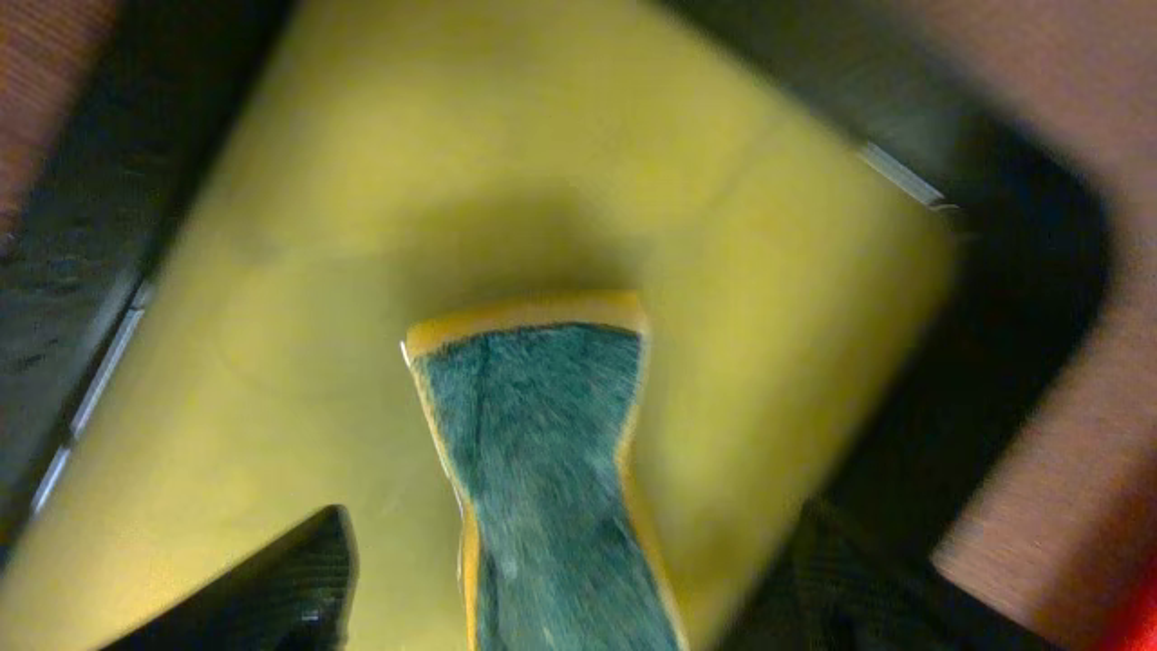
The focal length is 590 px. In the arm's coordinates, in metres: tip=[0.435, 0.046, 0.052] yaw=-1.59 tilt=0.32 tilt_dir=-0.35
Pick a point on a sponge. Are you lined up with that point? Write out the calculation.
Sponge: pixel (525, 367)
Going straight down, the gripper lands at: (560, 457)
Gap right in the image ≈ -0.007 m
Gap up in the image ≈ 0.021 m
Image right, in the arm's axes = (cos(yaw), sin(yaw)) = (cos(-1.59), sin(-1.59)) = (-0.019, -1.000)
Image up, in the arm's axes = (-sin(yaw), cos(yaw)) = (1.000, -0.019)
Move = gap right × image right + gap up × image up = -0.007 × (-0.019, -1.000) + 0.021 × (1.000, -0.019) = (0.021, 0.007) m
New position = tip + move = (0.435, 0.046) + (0.021, 0.007) = (0.456, 0.053) m
Length of the move = √(0.021² + 0.007²) = 0.022 m
Lined up (within 0.02 m)? 0.022 ≥ 0.02, so no
